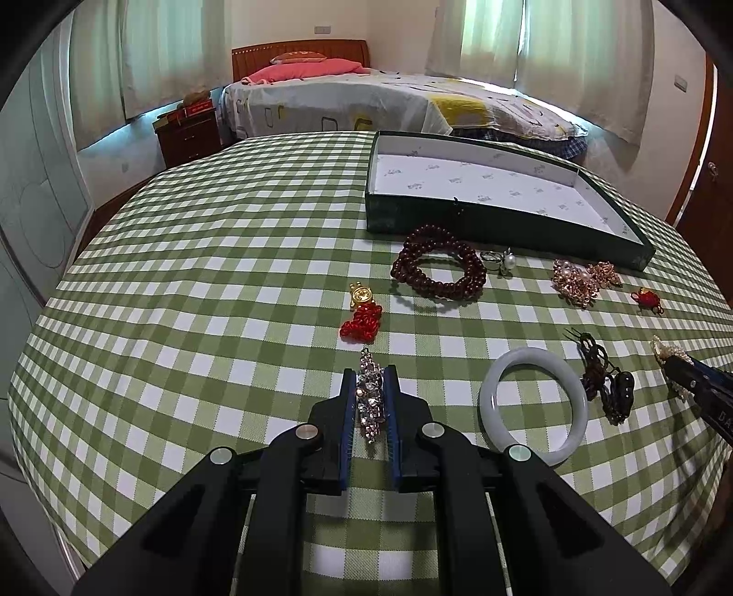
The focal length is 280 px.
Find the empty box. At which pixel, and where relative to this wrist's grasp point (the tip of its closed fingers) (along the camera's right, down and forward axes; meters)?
(504,216), offset (0.104, -0.106, 0.063)

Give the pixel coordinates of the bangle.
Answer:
[534,406]

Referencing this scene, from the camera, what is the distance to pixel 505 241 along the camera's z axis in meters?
0.214

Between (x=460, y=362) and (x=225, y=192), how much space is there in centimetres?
31.2

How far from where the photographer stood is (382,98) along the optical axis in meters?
0.578

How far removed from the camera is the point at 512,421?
123 millimetres

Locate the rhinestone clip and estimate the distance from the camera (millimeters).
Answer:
(369,398), 123 millimeters

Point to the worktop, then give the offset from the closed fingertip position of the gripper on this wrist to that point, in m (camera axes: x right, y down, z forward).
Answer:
(206, 275), offset (-0.126, -0.059, 0.059)

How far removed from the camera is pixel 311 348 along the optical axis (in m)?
0.151

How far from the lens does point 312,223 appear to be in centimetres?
23.2

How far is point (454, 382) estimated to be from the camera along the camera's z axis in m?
0.139

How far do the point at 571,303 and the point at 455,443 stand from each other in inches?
6.89

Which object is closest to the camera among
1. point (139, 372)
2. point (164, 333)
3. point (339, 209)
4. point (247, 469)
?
point (247, 469)

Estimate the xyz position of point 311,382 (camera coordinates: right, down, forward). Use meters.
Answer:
(-0.030, 0.038, 0.138)

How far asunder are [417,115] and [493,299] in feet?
1.847

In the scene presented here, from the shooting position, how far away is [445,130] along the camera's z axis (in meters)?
0.519

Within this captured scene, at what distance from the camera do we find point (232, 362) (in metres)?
0.143

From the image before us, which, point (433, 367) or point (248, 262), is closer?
point (433, 367)

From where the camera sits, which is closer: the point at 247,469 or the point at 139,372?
the point at 247,469

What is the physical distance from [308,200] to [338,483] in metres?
0.255

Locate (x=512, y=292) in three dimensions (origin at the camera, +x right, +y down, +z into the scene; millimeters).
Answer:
(101, -11, 183)
